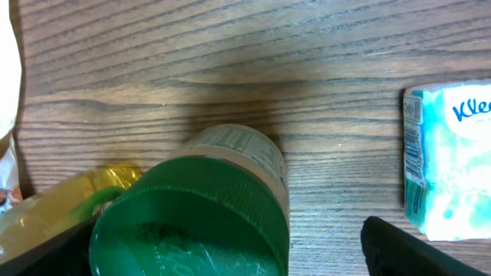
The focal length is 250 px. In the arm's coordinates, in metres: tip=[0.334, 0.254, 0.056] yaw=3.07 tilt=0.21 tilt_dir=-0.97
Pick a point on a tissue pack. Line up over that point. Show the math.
Tissue pack: pixel (447, 107)
Spot straight below the gripper: (242, 228)
Error right in the image ≈ 0.084 m
Error up in the image ≈ 0.043 m
Image right, in the arm's axes = (cos(yaw), sin(yaw)) = (cos(3.07), sin(3.07)) = (-0.997, 0.072)
Image up, in the arm's axes = (-sin(yaw), cos(yaw)) = (-0.072, -0.997)
Move = error right × image right + error up × image up = 0.084 × (-0.997, 0.072) + 0.043 × (-0.072, -0.997) = (-0.087, -0.037) m
Goal = tip + move = (0.334, 0.254) + (-0.087, -0.037) = (0.247, 0.217) m
Distance to move = √((-0.087)² + (-0.037)²) = 0.095 m
Lined up before the move (within 0.02 m)? 0.095 ≥ 0.02, so no
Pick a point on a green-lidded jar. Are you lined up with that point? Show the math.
Green-lidded jar: pixel (195, 222)
Spot straight below the gripper: (242, 228)
Error right in the image ≈ -0.010 m
Error up in the image ≈ 0.016 m
Image right, in the arm's axes = (cos(yaw), sin(yaw)) = (cos(3.07), sin(3.07)) = (-0.997, 0.072)
Image up, in the arm's axes = (-sin(yaw), cos(yaw)) = (-0.072, -0.997)
Move = error right × image right + error up × image up = -0.010 × (-0.997, 0.072) + 0.016 × (-0.072, -0.997) = (0.009, -0.017) m
Goal = tip + move = (0.334, 0.254) + (0.009, -0.017) = (0.343, 0.237) m
Distance to move = √(0.009² + (-0.017)²) = 0.019 m
Lined up (within 0.02 m)? 0.019 < 0.02, so yes
